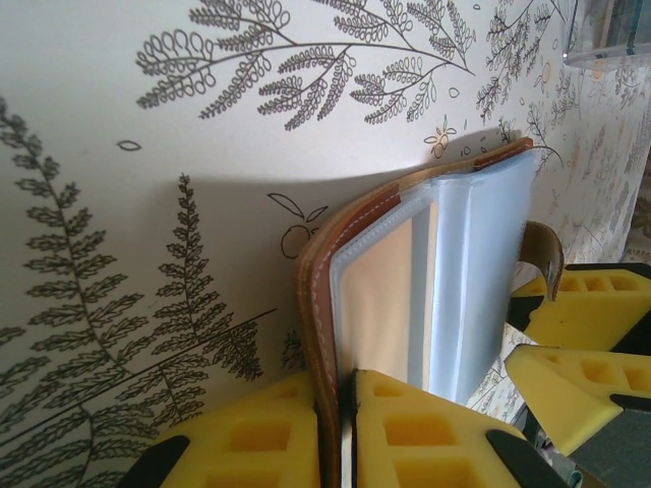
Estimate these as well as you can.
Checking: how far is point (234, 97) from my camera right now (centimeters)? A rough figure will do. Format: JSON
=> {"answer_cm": 7}
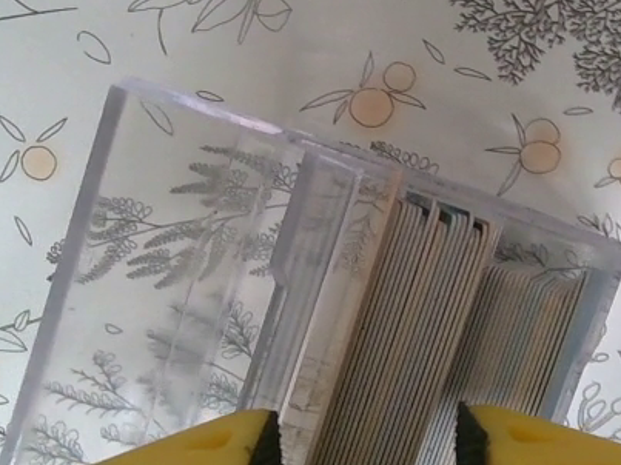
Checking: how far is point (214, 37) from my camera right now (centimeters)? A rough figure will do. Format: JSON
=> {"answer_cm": 16}
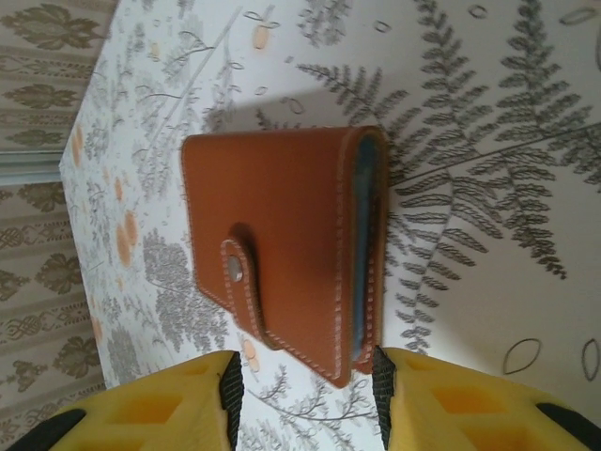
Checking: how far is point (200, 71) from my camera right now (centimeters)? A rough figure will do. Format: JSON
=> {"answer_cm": 18}
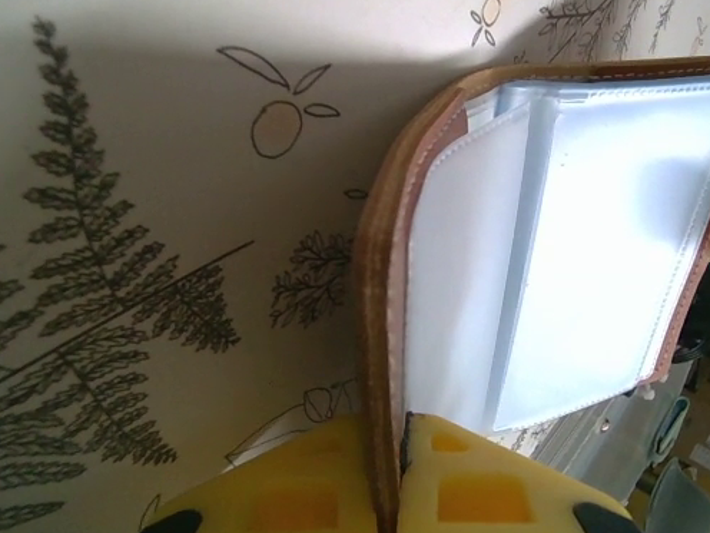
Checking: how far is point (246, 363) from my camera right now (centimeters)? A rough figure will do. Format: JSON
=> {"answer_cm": 9}
